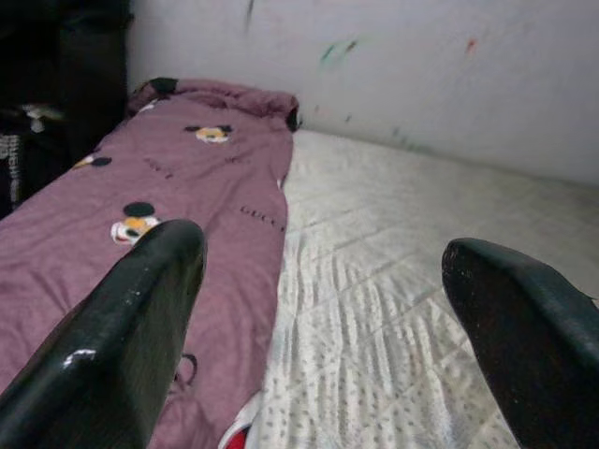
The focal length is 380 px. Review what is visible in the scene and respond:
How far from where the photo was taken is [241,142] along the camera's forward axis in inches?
41.67

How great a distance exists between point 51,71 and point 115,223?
1.806 feet

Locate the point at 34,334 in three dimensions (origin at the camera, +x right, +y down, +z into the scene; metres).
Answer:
(-0.327, 0.135, 0.467)

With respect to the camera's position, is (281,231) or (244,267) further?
(281,231)

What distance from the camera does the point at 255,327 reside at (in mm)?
523

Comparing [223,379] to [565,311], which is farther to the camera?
[223,379]

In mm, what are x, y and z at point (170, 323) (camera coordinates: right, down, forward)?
(-27, 21, 80)

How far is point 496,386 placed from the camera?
0.08 m

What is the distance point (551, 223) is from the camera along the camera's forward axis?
110.5cm

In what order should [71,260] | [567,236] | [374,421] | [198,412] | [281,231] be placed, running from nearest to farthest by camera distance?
[198,412], [374,421], [71,260], [281,231], [567,236]

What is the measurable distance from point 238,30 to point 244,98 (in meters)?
0.22

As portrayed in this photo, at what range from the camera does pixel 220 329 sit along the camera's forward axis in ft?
1.65

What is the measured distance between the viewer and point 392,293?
2.271 ft

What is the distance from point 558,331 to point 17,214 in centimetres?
79.3

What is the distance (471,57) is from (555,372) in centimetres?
142.3

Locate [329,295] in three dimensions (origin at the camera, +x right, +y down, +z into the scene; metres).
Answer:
(0.051, 0.122, 0.656)

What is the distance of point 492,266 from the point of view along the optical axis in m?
0.08

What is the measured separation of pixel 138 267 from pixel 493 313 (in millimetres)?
73

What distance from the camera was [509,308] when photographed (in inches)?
2.92

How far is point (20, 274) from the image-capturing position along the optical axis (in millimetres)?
532

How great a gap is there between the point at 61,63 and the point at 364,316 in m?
0.94

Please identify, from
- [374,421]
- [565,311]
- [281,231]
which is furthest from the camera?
[281,231]

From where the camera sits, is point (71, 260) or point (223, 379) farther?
point (71, 260)
